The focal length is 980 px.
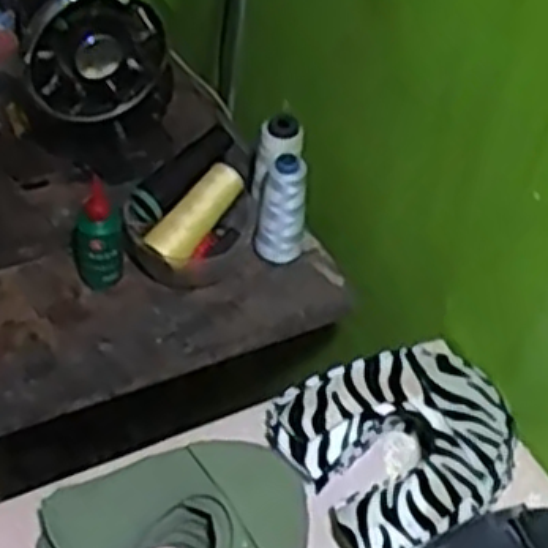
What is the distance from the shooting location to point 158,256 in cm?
90.6

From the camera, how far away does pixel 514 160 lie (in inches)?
30.18

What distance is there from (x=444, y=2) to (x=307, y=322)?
1.036 ft

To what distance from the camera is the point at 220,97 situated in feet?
3.908

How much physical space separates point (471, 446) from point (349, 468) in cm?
10.5

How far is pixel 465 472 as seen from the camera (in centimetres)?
74.5

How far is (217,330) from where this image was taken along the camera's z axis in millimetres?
904

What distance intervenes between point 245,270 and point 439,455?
0.986ft

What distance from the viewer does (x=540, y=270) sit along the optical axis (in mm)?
777

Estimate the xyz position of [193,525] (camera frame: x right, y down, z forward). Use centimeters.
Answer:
(-6.0, 18.8, 72.6)

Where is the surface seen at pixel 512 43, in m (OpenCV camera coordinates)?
(0.177, -0.171, 0.743)

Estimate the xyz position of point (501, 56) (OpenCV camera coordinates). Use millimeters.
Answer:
(172, -165, 758)

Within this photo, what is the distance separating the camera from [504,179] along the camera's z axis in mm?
785

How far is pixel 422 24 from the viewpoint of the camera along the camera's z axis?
86.1 cm

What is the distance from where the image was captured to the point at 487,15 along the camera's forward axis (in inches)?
30.10
